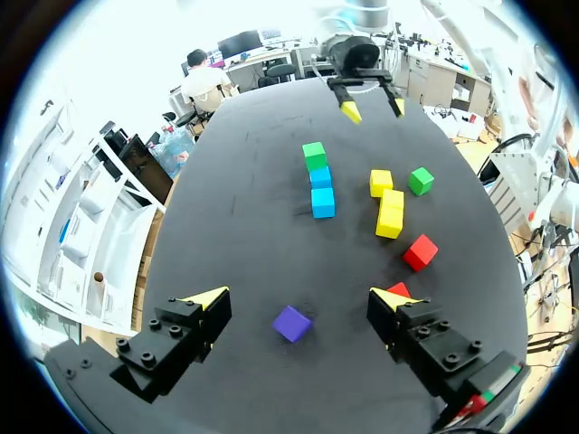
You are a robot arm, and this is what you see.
- In standard pixel coordinates, does the blue cube @ [322, 196] have a smaller x-coordinate than the green cube @ [421, 180]?
- Yes
- From this camera angle, which side of the green cube @ [421, 180] should you avoid searching to find the purple cube @ [290, 323]: left or right?
- Right
- Ranked by vertical place in the image, with rank 1 nearest the top edge, which of the red cube @ [422, 250] or the green cube @ [421, 180] has the lower-numbered rank?
- The green cube
- Treating the image as a 2D array with row 0 at the bottom, is the yellow cube @ [381, 178] in a higher-numbered row than the purple cube @ [290, 323]?
- Yes
- Which of the green cube @ [421, 180] or the purple cube @ [290, 323] would a wiper moving downward from the image's top border reach sooner?
- The green cube
